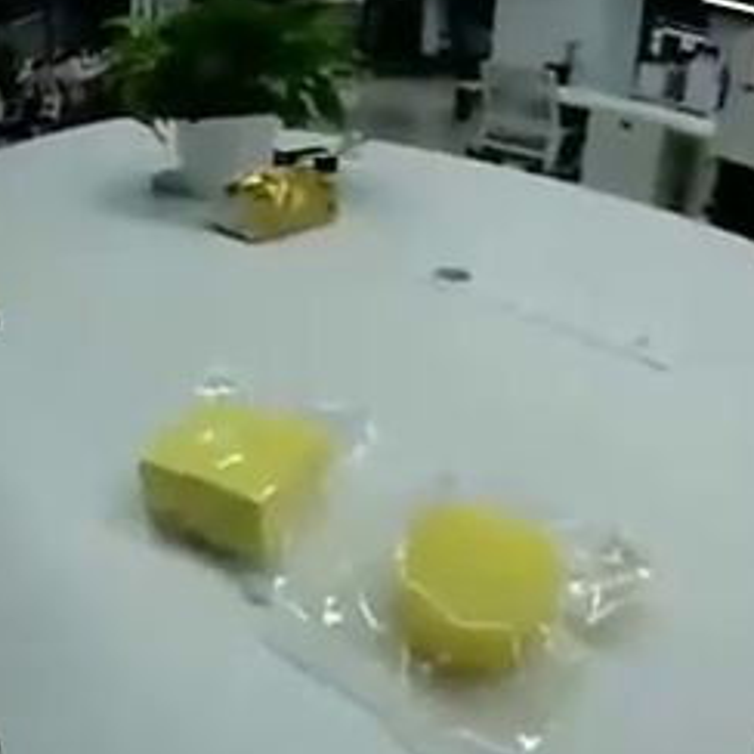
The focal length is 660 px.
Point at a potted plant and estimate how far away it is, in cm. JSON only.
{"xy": [242, 66], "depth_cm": 73.5}
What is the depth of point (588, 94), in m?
2.978
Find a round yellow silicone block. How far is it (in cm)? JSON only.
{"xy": [477, 570], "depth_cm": 28.1}
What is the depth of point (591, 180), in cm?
292.2
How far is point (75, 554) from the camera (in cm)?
32.7
